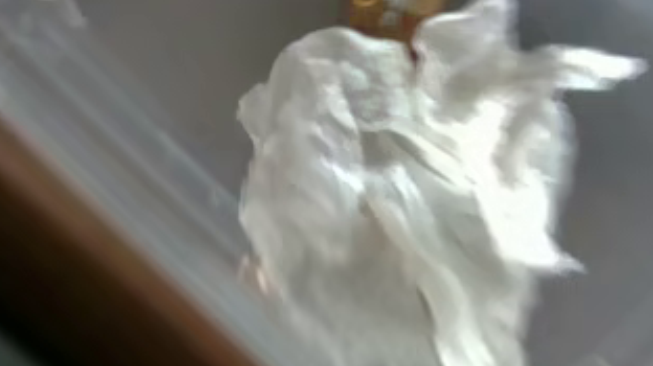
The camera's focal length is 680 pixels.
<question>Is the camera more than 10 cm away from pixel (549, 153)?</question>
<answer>Yep</answer>
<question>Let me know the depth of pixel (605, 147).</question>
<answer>28.0 cm</answer>
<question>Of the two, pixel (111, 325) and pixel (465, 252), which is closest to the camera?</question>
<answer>Pixel (465, 252)</answer>
